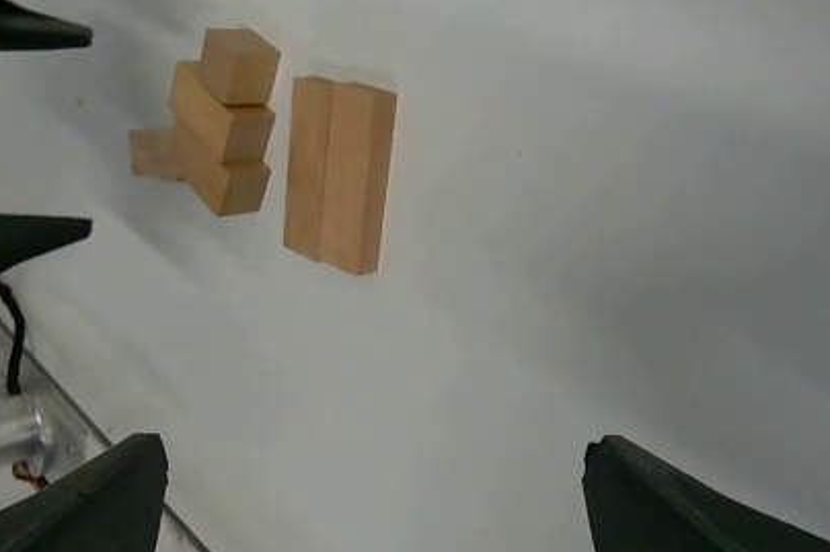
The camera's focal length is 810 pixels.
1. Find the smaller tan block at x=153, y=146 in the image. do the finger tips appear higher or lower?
Lower
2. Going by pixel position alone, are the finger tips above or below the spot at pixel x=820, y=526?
Above
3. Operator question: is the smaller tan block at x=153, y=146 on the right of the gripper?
No
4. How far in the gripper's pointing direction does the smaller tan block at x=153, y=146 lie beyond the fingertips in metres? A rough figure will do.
0.28 m
